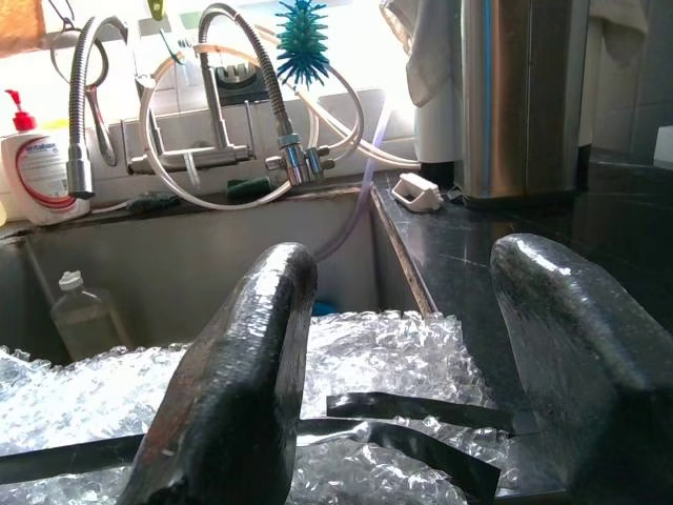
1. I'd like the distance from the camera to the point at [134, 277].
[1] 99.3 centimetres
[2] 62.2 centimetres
2
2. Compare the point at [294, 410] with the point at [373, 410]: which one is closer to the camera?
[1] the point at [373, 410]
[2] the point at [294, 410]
2
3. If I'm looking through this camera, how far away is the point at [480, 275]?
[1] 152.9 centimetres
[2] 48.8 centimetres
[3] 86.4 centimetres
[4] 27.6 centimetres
4
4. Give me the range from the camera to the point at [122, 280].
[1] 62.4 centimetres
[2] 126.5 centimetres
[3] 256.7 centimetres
1
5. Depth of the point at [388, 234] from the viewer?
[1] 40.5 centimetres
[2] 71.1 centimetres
1
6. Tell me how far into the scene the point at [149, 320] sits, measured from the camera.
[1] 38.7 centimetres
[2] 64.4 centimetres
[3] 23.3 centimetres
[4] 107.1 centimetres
2
